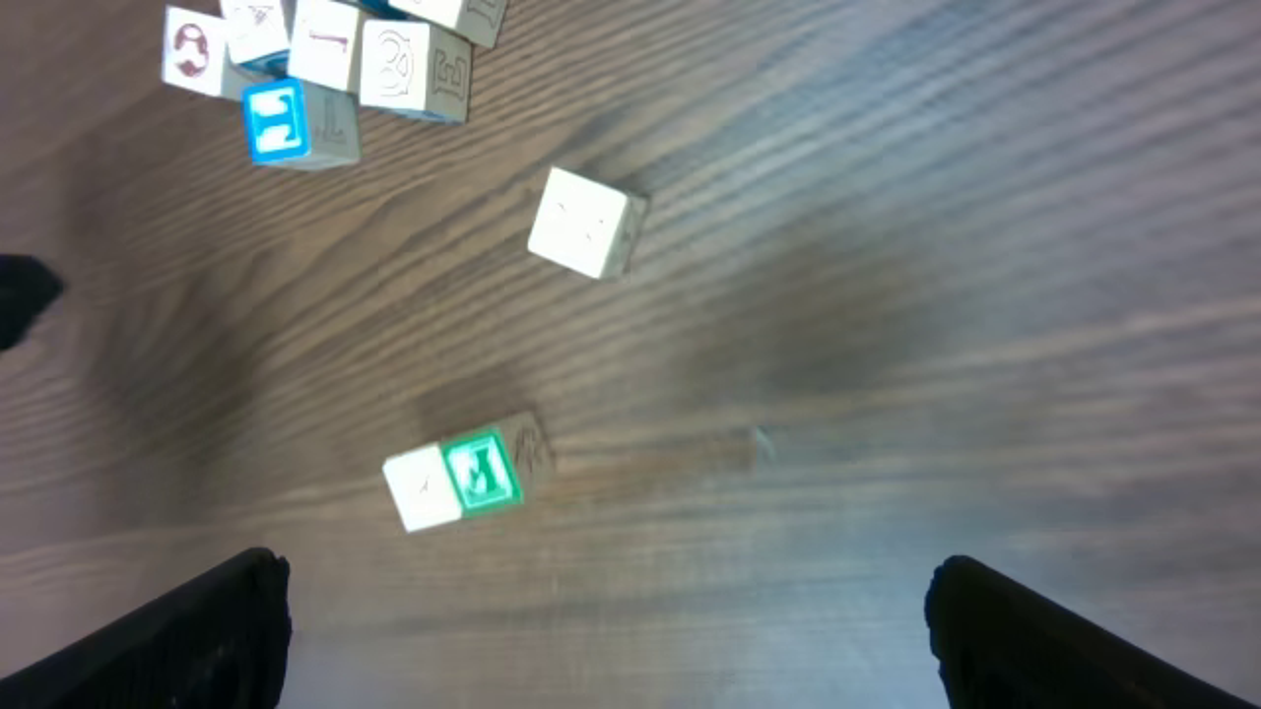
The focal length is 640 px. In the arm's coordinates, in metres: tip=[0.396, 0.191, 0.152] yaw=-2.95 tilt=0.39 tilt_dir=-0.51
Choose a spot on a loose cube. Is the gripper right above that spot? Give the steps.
Loose cube: pixel (588, 223)
Going straight down, the gripper lands at: (751, 374)
Error right in the image ≈ -0.054 m
Error up in the image ≈ 0.055 m
Image right, in the arm's axes = (cos(yaw), sin(yaw)) = (cos(-2.95), sin(-2.95)) = (-0.982, -0.190)
Image up, in the arm's axes = (-sin(yaw), cos(yaw)) = (0.190, -0.982)
Move = error right × image right + error up × image up = -0.054 × (-0.982, -0.190) + 0.055 × (0.190, -0.982) = (0.063, -0.044) m
Target = tip + move = (0.396, 0.191) + (0.063, -0.044) = (0.459, 0.147) m
Length of the move = √(0.063² + (-0.044)²) = 0.077 m
Lined up (within 0.02 m)? 0.077 ≥ 0.02, so no
